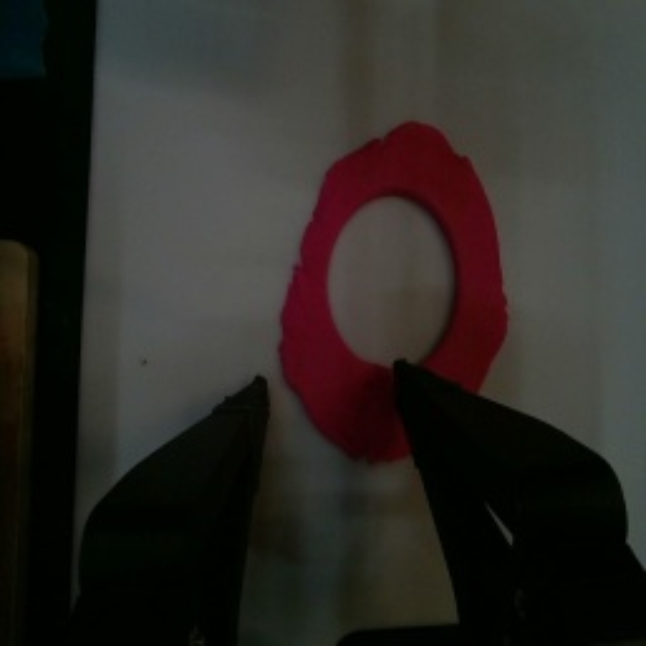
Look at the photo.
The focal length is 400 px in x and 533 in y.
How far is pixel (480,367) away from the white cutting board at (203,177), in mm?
118 millimeters
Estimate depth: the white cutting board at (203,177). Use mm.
145 millimeters
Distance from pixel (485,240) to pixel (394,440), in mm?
69 millimeters
